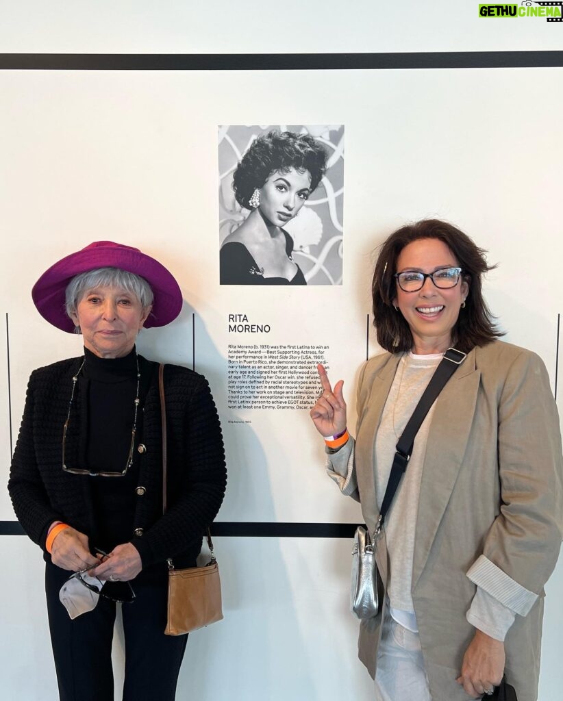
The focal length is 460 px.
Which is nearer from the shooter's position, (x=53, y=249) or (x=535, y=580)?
(x=535, y=580)

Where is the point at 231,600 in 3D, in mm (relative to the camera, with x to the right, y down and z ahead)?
(-183, 923, 1685)

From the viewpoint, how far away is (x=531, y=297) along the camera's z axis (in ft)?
5.24

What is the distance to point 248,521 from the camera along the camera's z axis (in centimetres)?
167

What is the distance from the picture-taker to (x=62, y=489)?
1289 millimetres

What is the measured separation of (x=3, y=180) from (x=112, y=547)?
131 centimetres

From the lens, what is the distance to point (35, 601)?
1.72 metres

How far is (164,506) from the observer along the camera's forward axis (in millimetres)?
1309

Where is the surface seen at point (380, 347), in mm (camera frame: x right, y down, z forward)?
(353, -11, 1630)

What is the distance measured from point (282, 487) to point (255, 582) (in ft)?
1.23

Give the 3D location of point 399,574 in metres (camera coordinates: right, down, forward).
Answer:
(0.31, 0.59, 1.20)

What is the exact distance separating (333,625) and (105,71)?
6.98 feet

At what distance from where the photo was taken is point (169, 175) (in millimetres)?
1594

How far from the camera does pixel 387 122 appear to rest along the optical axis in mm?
1558

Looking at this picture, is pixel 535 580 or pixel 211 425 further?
pixel 211 425

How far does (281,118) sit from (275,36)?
10.3 inches

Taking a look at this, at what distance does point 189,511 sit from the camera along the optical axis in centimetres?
128

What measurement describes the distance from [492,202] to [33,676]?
241cm

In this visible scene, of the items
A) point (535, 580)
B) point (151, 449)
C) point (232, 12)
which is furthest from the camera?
point (232, 12)

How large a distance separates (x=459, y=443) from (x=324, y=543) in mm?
786

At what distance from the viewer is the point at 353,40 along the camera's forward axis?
5.00 feet

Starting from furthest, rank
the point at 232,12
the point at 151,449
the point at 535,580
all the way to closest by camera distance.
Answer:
the point at 232,12, the point at 151,449, the point at 535,580

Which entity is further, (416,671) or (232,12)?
(232,12)
